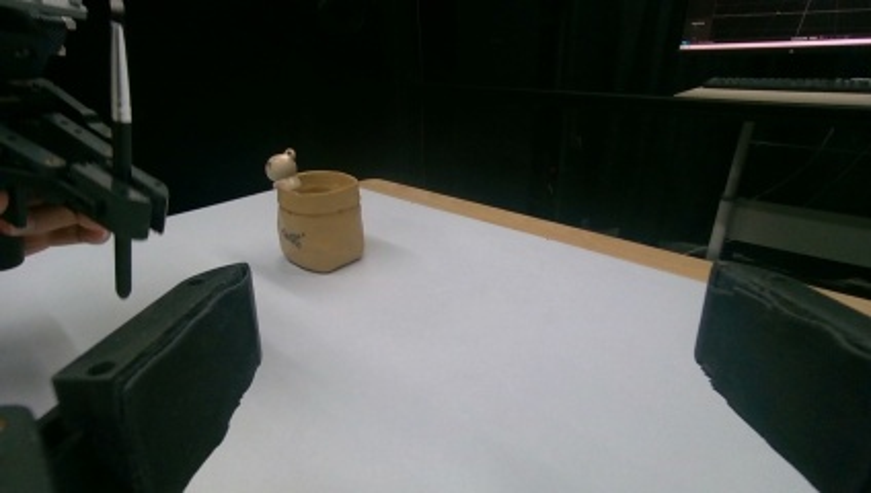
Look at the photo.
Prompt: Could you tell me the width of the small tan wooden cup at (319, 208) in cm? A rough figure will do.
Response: 7

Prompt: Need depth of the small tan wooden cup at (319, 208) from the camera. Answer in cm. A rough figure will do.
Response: 39

